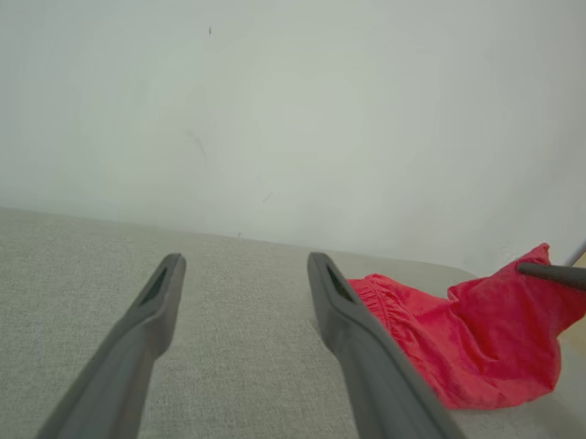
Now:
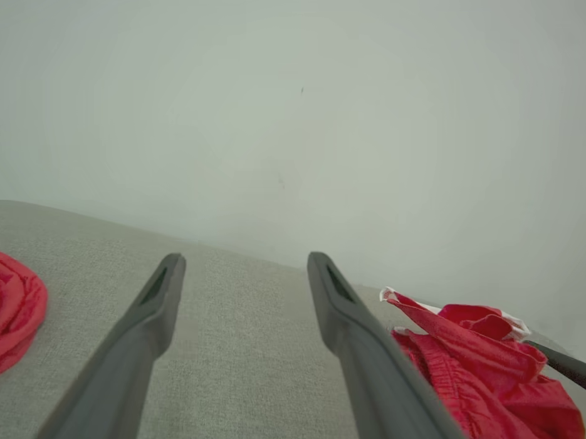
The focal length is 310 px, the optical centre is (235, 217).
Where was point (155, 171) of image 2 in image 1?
[51, 141]
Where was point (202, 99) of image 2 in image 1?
[95, 51]
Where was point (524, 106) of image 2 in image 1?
[443, 49]
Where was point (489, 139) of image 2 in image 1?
[410, 86]
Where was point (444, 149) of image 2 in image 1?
[367, 98]
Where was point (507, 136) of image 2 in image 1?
[428, 81]
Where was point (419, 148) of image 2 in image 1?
[343, 98]
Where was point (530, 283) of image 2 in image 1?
[453, 225]
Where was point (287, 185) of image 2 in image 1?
[210, 146]
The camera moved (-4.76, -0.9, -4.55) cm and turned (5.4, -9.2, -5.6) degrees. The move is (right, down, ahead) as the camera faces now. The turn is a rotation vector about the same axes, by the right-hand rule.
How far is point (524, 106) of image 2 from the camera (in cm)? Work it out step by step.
Match in image 1: (443, 49)
Lens distortion: too large to triangulate
Estimated depth ≈ 56.7 cm
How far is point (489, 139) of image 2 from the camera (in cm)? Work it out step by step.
Match in image 1: (410, 86)
Lens distortion: too large to triangulate
Estimated depth ≈ 59.0 cm
